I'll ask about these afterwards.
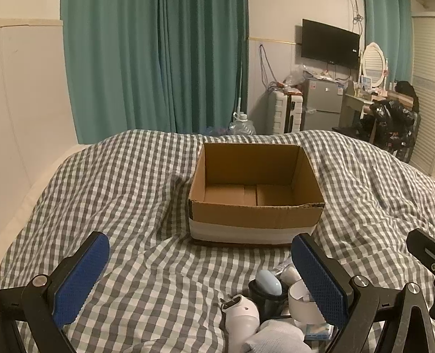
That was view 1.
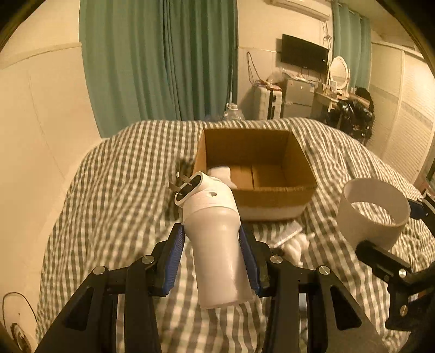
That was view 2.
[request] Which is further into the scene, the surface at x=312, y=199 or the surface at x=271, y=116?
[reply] the surface at x=271, y=116
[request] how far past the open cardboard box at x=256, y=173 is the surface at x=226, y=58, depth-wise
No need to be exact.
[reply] 1.31 m
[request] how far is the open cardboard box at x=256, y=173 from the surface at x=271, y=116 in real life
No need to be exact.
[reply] 1.66 m
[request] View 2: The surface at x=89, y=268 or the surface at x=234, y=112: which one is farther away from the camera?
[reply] the surface at x=234, y=112
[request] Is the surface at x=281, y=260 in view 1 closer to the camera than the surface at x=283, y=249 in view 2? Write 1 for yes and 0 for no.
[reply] 0
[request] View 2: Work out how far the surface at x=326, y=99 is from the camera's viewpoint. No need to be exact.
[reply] 1.55 m
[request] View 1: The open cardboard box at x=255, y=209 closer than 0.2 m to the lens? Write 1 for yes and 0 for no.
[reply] 0
